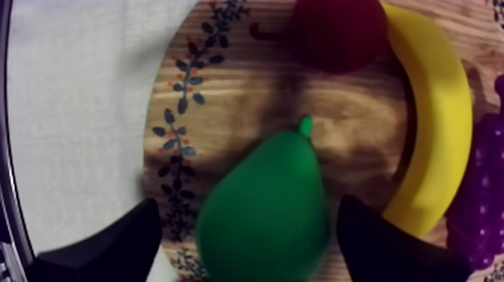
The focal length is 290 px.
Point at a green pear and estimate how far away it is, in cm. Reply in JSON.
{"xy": [262, 211], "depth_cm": 11.2}
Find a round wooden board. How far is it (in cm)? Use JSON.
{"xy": [353, 127], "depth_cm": 15.7}
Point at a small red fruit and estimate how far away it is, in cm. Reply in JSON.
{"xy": [338, 31], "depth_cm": 11.3}
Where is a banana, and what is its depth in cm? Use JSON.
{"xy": [439, 112], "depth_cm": 12.3}
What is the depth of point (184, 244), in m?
0.160
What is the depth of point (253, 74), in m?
0.151
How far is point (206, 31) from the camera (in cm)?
14.6
